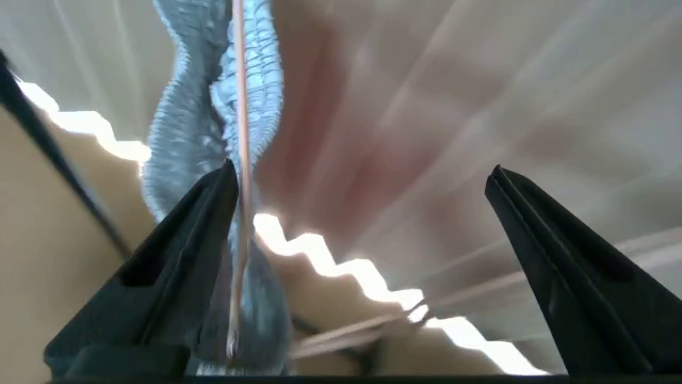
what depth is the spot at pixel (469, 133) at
Around 54.4 centimeters
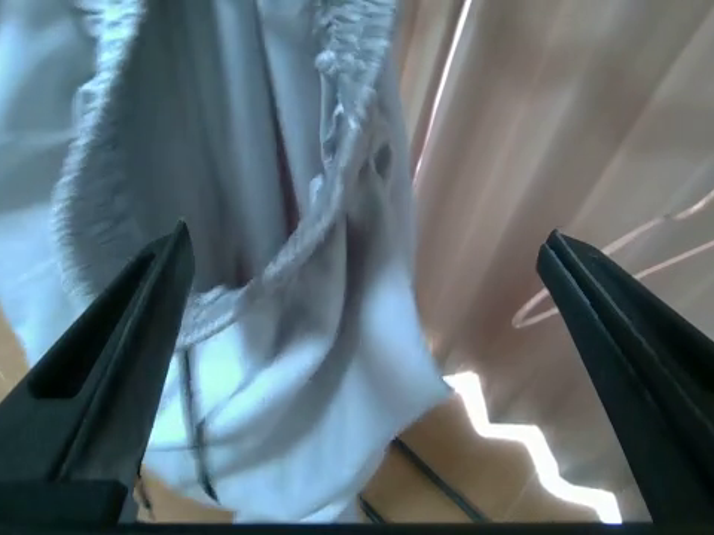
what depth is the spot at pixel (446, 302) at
Around 102.1 centimeters
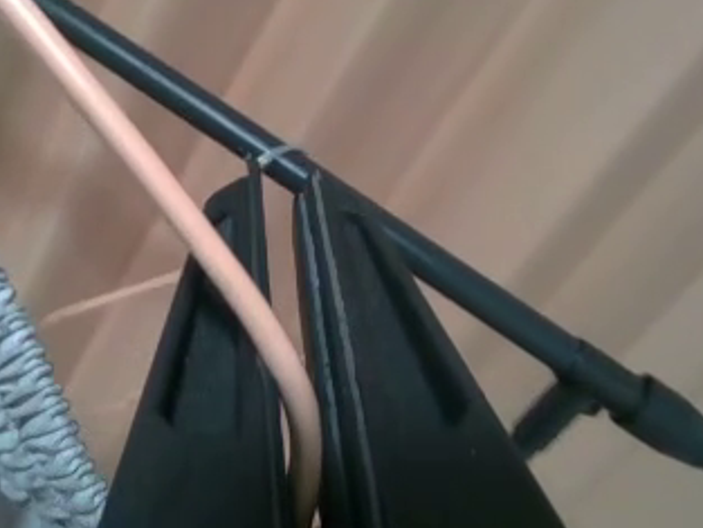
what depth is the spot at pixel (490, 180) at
Around 63.6 centimeters
